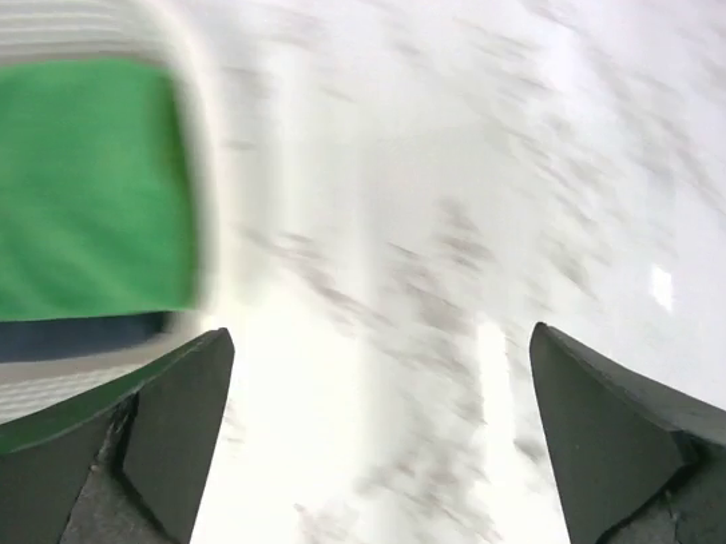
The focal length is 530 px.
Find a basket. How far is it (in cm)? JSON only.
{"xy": [19, 6], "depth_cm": 27.1}
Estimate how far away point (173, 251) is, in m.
0.301
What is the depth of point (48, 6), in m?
0.270
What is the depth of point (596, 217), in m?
0.370
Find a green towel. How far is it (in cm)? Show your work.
Location: (72, 209)
Endpoints: (72, 62), (72, 316)
Size in pixels = 316 − 62 = 254 px
Real size ≈ 14.8 cm
Distance from the camera = focal length × real size / size in pixels = 530 × 14.8 / 254 = 30.9 cm
